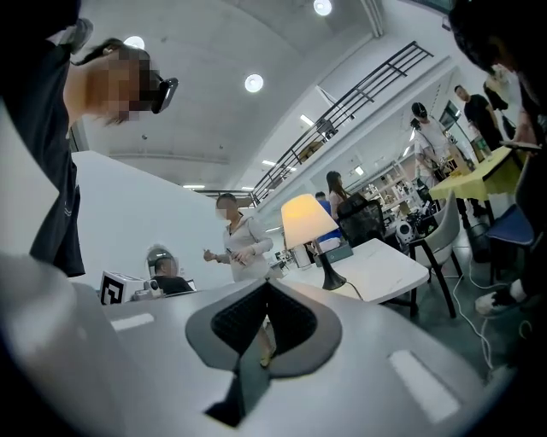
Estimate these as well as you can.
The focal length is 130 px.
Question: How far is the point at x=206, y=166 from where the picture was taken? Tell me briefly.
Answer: Around 5.15 m.

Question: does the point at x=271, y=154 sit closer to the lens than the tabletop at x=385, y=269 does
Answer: no

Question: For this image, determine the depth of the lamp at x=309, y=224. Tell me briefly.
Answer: Estimated at 0.41 m.

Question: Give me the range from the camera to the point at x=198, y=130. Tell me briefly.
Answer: Roughly 3.66 m.

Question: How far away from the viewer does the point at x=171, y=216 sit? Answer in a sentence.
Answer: That's 1.88 m.

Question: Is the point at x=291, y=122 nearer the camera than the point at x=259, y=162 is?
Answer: yes

